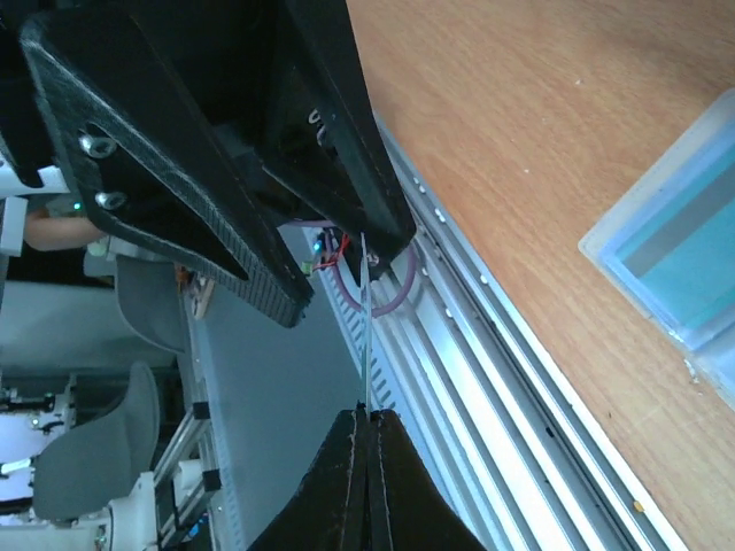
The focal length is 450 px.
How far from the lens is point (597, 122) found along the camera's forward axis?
0.268 meters

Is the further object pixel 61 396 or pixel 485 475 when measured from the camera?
pixel 61 396

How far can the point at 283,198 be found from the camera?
38.0 cm

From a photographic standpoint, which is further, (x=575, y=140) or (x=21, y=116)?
(x=575, y=140)

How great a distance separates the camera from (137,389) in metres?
1.338

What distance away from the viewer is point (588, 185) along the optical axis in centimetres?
26.9

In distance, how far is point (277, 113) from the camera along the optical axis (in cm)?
14.7

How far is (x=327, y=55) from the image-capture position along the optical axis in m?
0.120

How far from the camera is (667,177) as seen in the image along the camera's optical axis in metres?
0.230

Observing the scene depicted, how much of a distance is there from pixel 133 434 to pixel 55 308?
2034 mm

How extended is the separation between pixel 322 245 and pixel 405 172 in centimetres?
11.9

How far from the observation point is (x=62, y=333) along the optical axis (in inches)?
115.37

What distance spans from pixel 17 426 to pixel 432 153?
11.270 feet

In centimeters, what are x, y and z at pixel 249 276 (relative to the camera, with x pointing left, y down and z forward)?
(2.8, 0.1, 11.0)

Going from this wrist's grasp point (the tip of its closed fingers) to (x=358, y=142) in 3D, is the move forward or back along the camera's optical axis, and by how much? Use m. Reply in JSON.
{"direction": "forward", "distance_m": 0.026}

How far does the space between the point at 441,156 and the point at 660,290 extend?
201 mm

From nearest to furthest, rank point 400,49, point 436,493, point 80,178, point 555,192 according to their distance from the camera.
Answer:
point 436,493 → point 80,178 → point 555,192 → point 400,49

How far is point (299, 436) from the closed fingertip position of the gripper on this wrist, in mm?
434

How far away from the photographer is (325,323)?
47.9 cm

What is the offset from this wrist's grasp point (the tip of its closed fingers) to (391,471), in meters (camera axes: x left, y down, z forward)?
(-0.003, -0.004, -0.029)

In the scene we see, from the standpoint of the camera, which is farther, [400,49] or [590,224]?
[400,49]

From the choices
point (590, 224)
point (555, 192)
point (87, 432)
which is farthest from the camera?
point (87, 432)

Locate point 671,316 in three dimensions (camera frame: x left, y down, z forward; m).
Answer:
(-0.151, 0.022, 0.220)

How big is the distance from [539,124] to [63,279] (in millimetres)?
3380

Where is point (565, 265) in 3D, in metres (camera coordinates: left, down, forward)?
(-0.123, -0.004, 0.275)

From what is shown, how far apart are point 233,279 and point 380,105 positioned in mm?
375

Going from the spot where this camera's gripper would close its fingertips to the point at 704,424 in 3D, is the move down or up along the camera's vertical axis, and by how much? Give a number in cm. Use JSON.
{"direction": "down", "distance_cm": 3.8}
